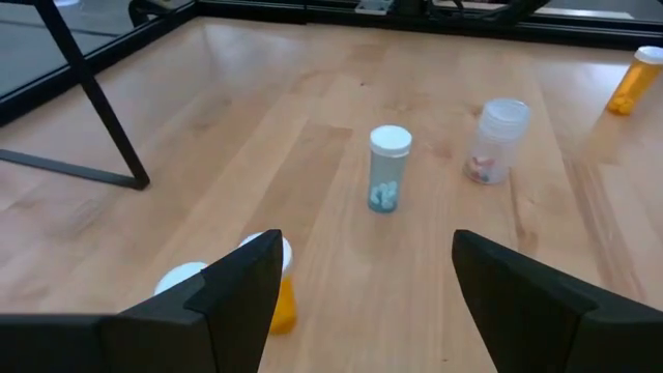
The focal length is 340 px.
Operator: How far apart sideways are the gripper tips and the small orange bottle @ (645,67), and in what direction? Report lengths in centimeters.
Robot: right: 27.7 cm
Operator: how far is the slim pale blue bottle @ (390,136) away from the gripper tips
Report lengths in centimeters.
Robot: 12.1 cm
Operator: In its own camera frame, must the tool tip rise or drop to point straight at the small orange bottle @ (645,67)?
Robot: up
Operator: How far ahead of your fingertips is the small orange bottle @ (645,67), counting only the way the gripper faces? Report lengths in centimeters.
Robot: 23.1 cm
